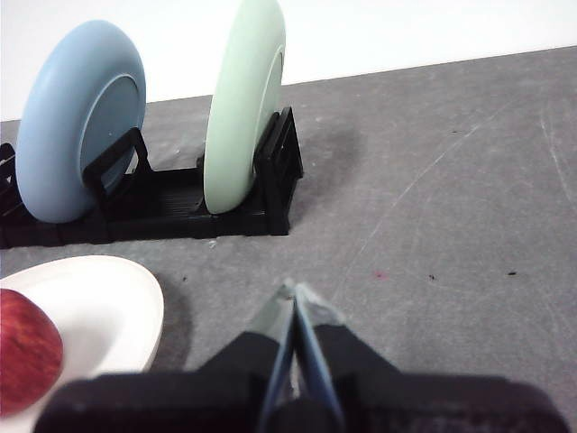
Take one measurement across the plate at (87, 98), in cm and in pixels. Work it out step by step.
True span ≈ 17.8 cm
Edges: (25, 206), (127, 37)
Span in the image = √((127 − 25)² + (206 − 37)²) = 197 px
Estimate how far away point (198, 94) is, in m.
0.795
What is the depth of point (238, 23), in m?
0.278
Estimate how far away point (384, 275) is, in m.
0.301
